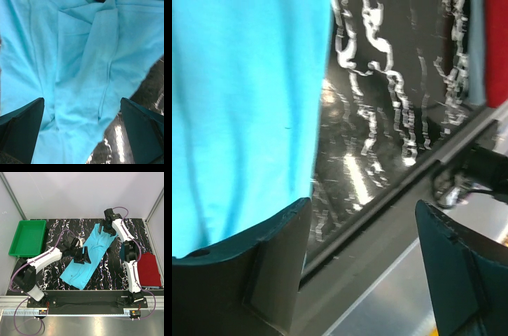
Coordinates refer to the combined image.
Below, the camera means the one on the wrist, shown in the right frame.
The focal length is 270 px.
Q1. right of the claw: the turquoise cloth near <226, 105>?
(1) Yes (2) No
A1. 2

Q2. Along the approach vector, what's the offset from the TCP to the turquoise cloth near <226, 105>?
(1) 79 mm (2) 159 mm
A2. 1

